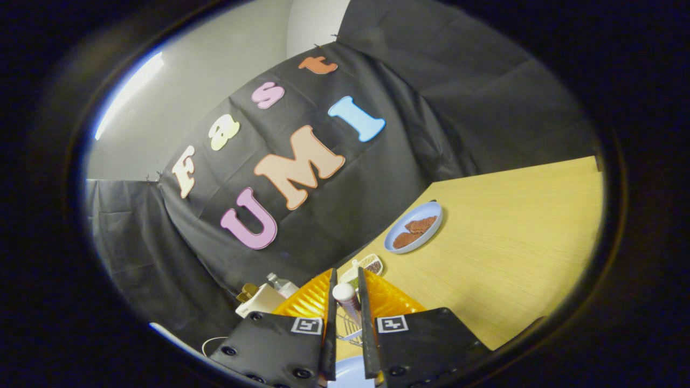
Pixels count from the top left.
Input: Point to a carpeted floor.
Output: Not found.
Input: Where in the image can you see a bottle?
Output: <280, 283>
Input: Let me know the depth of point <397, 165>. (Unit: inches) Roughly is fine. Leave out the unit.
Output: 30
